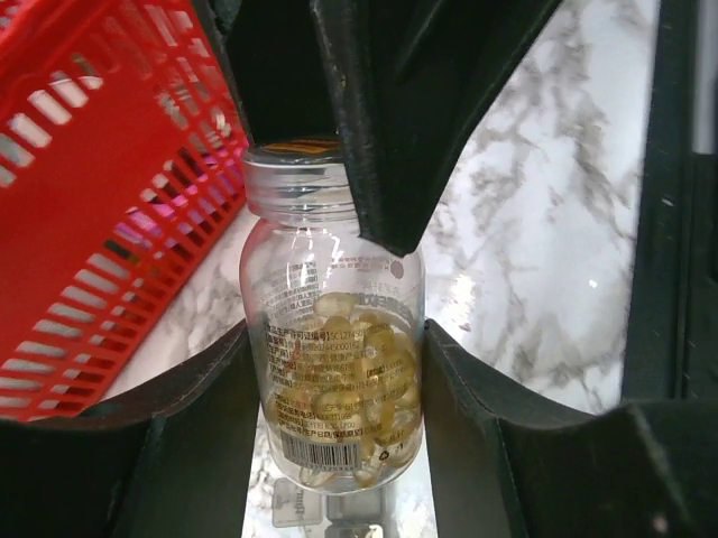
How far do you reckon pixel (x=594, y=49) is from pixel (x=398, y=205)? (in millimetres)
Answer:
~436mm.
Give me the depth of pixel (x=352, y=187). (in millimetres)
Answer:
~88mm.
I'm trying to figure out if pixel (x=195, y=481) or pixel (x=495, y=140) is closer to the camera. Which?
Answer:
Pixel (x=195, y=481).
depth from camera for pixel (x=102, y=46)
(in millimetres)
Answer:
~266mm.
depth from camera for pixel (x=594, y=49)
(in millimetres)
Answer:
~415mm.
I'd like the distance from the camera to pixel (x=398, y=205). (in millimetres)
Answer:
~92mm.
